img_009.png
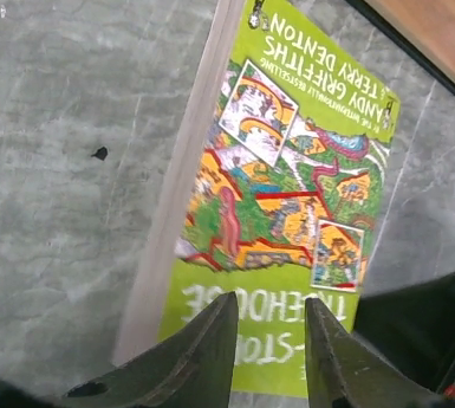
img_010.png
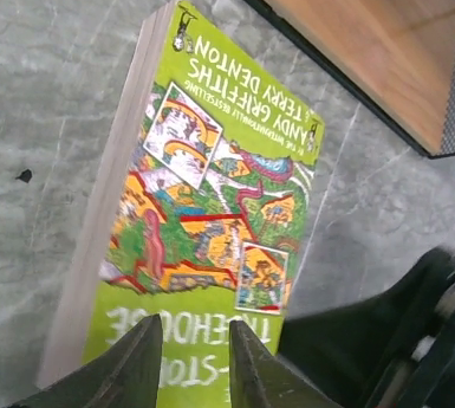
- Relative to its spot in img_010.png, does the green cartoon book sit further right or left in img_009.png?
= right
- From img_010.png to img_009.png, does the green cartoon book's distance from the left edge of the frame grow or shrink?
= grow
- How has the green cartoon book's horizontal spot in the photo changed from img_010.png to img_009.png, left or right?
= right
